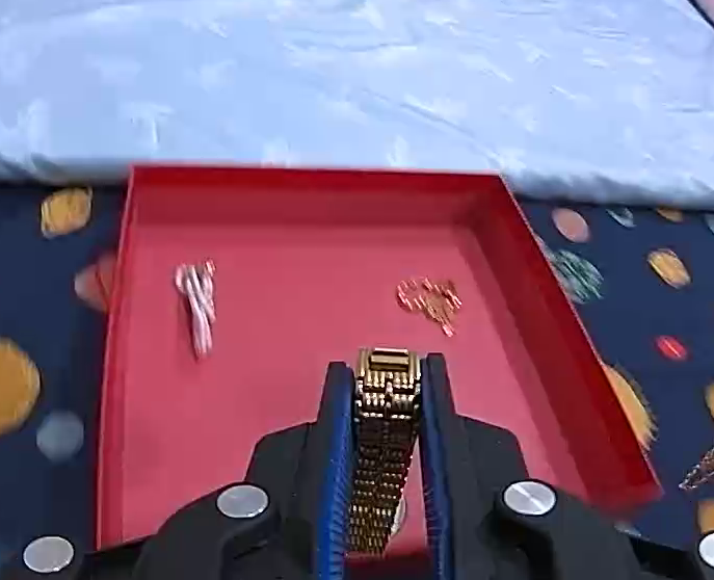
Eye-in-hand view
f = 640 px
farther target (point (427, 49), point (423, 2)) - point (423, 2)
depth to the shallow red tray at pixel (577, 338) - 33.0 cm
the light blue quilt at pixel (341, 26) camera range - 57.1 cm
